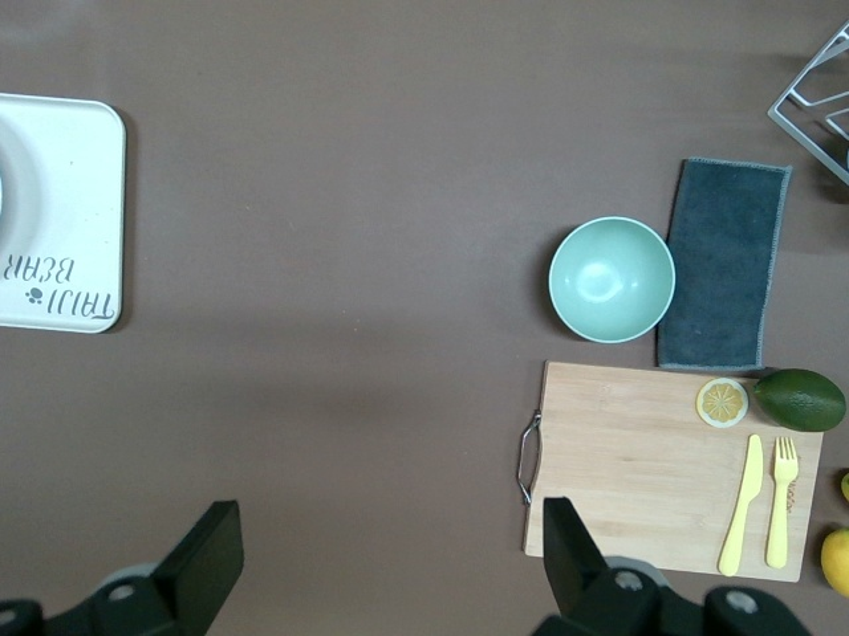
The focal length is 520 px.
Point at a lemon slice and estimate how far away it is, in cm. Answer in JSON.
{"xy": [720, 400], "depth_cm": 58.4}
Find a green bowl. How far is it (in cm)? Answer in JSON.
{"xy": [612, 274], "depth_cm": 57.5}
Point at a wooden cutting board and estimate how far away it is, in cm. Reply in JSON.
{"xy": [650, 476], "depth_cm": 59.5}
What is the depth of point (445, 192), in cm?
58.3
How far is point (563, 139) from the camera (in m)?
0.57
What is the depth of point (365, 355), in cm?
60.1
